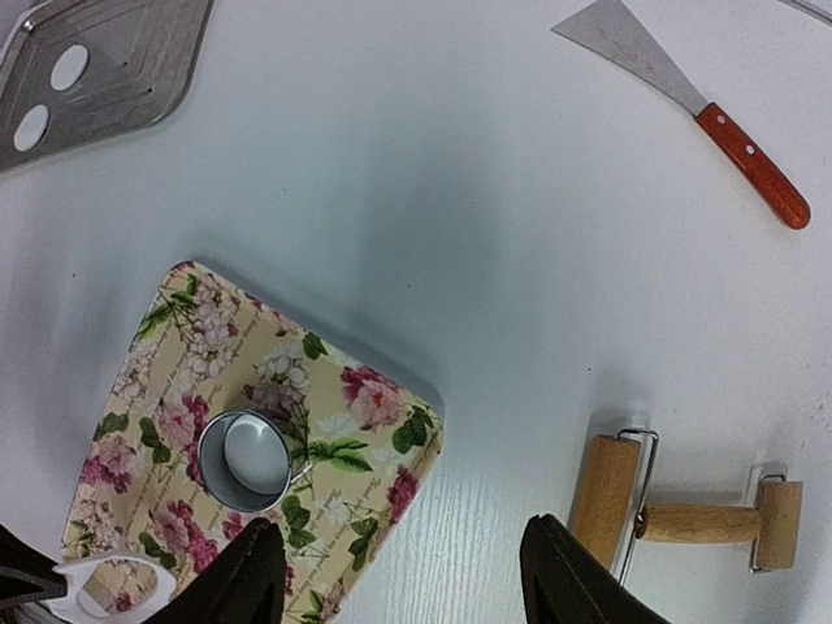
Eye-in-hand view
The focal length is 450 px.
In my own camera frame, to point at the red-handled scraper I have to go up.
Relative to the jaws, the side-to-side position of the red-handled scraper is sixteen centimetres to the right.
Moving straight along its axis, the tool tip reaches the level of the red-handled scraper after thirty centimetres.
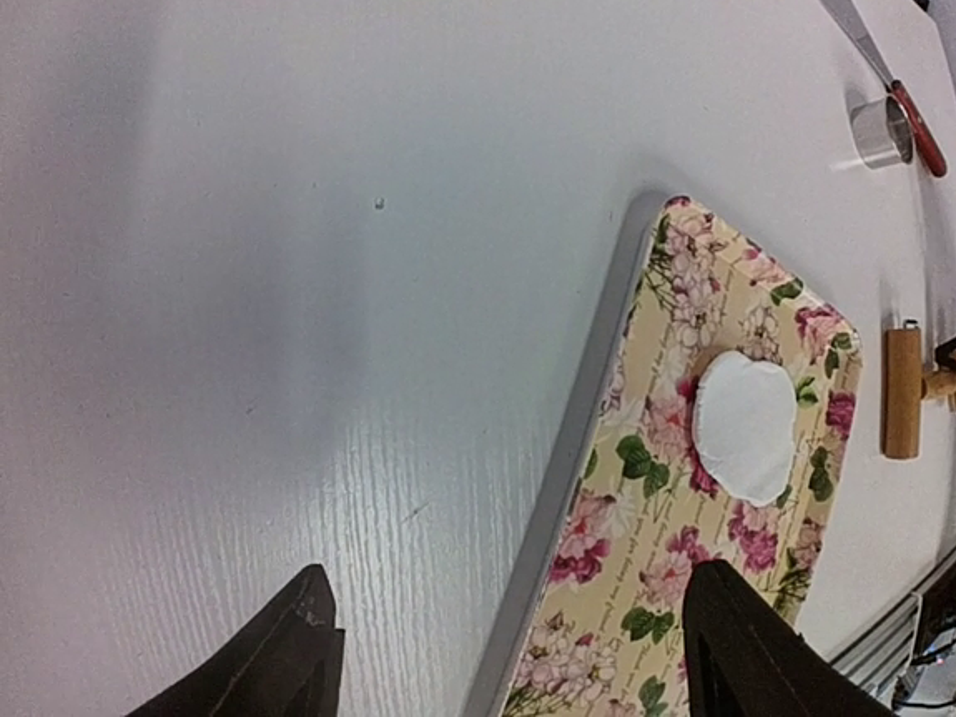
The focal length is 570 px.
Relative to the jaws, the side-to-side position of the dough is twelve centimetres to the right.
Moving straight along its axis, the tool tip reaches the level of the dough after seventeen centimetres.
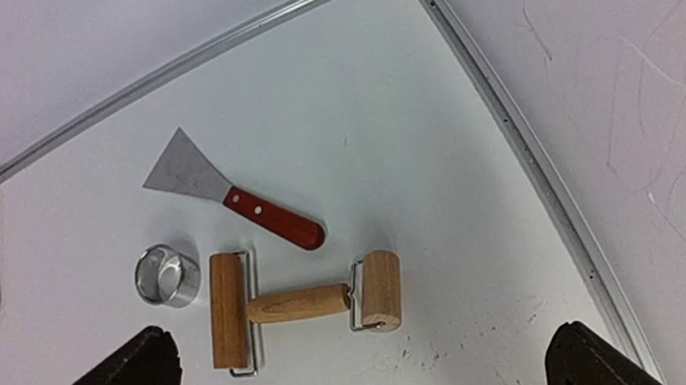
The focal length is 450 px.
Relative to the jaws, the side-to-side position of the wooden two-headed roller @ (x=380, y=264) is one centimetre to the right.
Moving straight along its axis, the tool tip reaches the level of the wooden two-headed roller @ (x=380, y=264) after twenty centimetres.
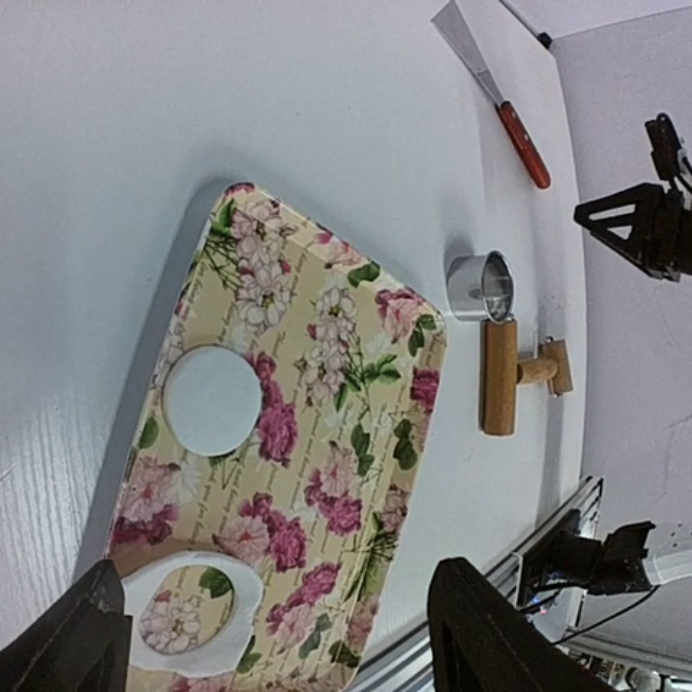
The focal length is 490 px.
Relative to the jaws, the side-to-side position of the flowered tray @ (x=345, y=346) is four centimetres to the right.
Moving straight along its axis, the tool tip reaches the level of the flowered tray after twenty-one centimetres.
